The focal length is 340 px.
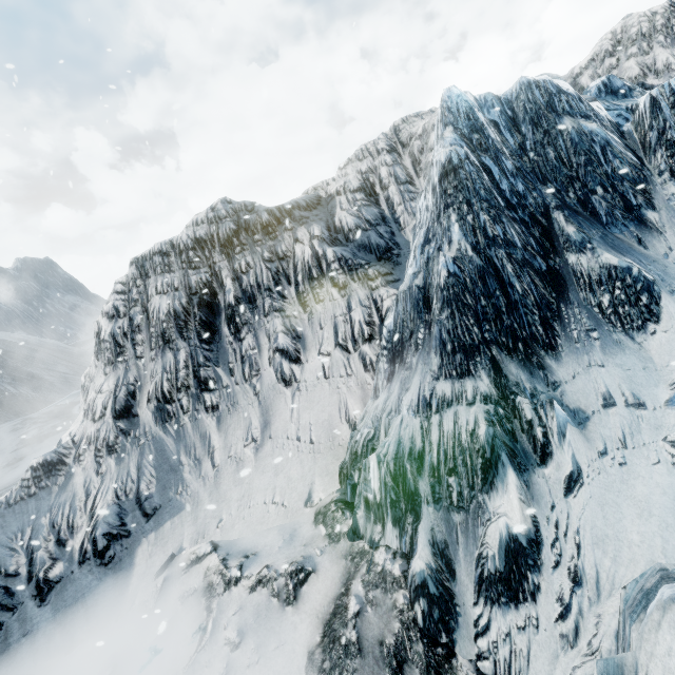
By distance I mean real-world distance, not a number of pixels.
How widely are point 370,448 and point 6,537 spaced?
19.7 ft

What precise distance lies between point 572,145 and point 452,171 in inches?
75.8

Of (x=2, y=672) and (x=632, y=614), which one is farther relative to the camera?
(x=2, y=672)

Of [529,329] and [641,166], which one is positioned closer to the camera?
[529,329]

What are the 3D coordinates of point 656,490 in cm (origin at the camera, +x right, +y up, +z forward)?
(244, -117, 258)

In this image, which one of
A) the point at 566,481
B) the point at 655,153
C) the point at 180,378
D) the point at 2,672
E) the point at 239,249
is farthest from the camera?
the point at 239,249

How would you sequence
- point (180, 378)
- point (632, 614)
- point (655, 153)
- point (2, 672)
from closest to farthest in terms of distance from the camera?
point (632, 614), point (2, 672), point (655, 153), point (180, 378)

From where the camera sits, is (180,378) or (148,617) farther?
(180,378)

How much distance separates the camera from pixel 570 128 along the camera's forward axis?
544 centimetres

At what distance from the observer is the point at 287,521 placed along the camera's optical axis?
4.74 m

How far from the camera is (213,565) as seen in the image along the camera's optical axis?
435cm

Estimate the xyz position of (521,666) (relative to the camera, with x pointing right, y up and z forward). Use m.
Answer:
(1.32, -2.35, 2.42)

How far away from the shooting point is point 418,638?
2.71 meters

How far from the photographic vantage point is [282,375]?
22.0 ft

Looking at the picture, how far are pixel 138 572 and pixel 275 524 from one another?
208 centimetres

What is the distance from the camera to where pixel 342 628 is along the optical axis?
300 cm

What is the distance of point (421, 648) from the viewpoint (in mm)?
2668

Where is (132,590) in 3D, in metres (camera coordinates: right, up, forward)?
(-2.81, -3.46, 4.62)

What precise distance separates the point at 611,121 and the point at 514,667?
7.50 m

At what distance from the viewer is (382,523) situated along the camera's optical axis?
352 cm

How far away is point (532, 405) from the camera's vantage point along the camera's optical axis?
3.54 meters

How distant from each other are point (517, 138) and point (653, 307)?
12.7 ft

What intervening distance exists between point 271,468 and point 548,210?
5861mm
